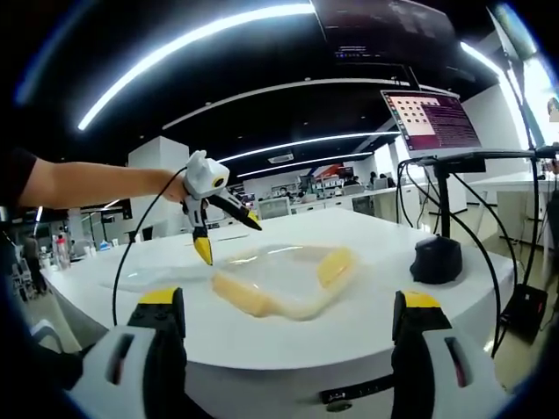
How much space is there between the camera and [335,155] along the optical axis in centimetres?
516.9

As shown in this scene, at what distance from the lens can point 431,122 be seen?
0.37 metres

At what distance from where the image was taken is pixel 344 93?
2.84m

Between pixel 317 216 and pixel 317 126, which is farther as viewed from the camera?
pixel 317 126

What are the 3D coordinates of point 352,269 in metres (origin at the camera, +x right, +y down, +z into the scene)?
(0.093, 0.077, 0.219)

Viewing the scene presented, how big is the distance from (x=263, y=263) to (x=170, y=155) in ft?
12.38

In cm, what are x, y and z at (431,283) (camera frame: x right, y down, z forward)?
(14.5, 7.1, 12.3)

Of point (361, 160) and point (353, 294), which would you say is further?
point (361, 160)

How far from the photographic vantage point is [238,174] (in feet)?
17.89

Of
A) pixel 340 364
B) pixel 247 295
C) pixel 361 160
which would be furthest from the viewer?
pixel 361 160

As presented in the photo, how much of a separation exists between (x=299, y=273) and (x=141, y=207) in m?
3.92

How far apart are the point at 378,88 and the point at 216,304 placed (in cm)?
393.1

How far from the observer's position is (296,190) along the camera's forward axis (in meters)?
5.21

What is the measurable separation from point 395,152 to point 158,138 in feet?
20.78

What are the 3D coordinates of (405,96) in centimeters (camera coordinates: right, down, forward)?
(38.7, -35.9, 39.9)

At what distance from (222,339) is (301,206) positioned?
2548 millimetres

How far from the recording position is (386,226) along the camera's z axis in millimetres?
404

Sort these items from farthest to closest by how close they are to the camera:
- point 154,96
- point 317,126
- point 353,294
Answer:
point 317,126 > point 154,96 > point 353,294

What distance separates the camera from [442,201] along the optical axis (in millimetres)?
432

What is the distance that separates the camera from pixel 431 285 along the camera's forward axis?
0.402 feet

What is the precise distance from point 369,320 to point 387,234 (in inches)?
10.33

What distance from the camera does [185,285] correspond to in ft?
0.86

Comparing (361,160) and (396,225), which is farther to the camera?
(361,160)
